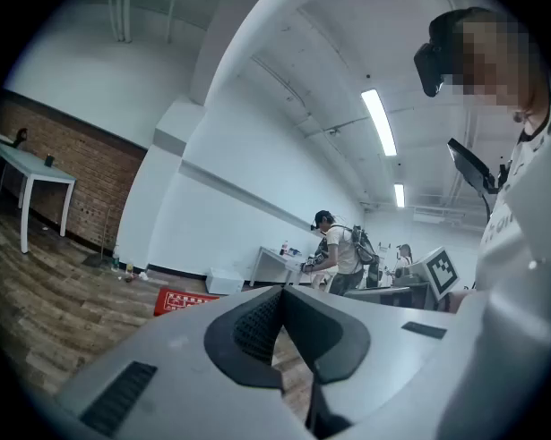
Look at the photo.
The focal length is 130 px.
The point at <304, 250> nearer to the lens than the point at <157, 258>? no
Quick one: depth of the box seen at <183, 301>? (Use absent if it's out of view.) 0.56 meters
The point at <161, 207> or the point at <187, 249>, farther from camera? the point at <187, 249>
